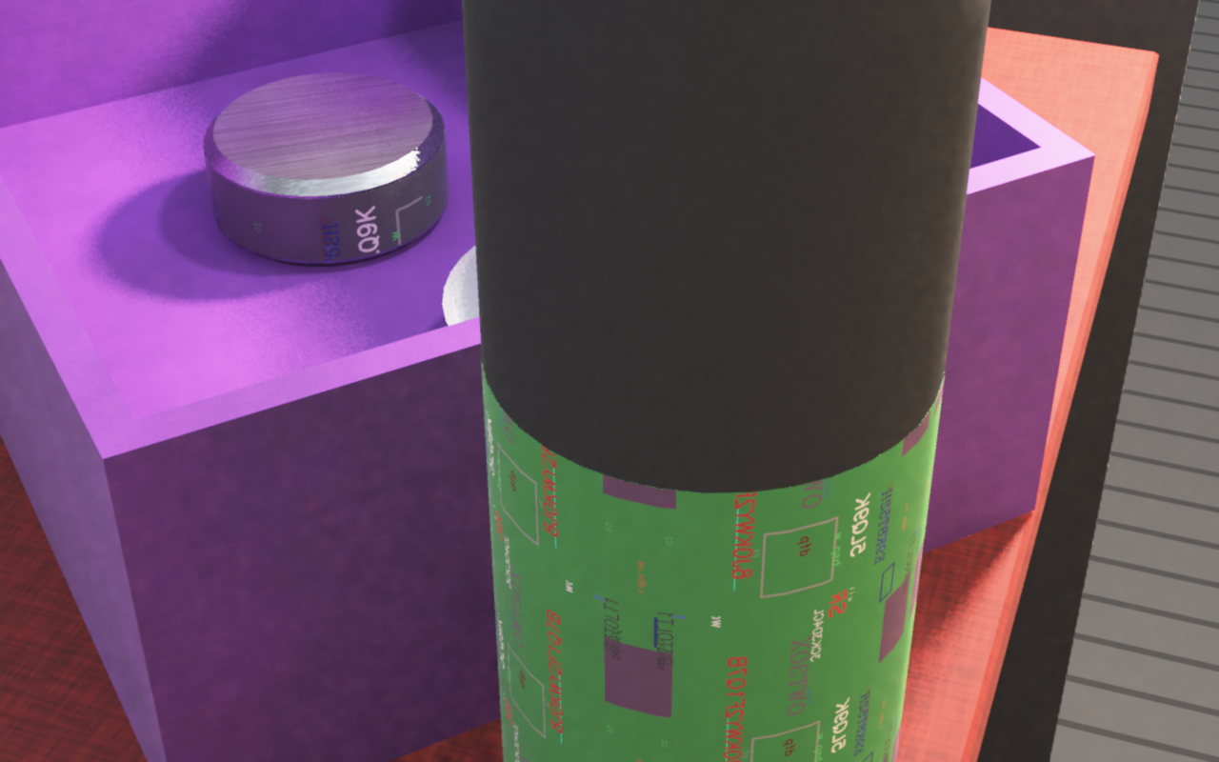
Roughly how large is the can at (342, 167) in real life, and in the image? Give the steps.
Real size ≈ 8.3 cm
Edges: (207, 181), (446, 157)
Size in pixels = √((446 − 207)² + (181 − 157)²) = 240 px
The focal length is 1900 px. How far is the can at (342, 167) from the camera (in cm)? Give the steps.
Depth = focal length × real size / size in pixels = 1900 × 8.3 / 240 = 65.7 cm
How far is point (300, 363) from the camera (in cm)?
61.7
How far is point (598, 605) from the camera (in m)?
0.35
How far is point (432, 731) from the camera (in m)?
0.49
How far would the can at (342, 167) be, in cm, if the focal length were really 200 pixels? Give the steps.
Depth = focal length × real size / size in pixels = 200 × 8.3 / 240 = 6.9 cm
